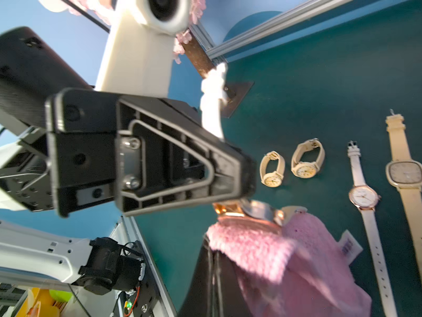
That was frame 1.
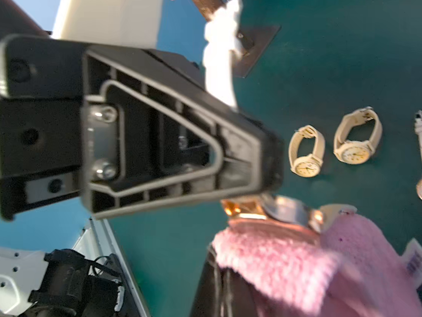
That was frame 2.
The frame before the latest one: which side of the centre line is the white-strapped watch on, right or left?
Right
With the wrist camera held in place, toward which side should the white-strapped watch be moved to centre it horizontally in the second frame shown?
Left
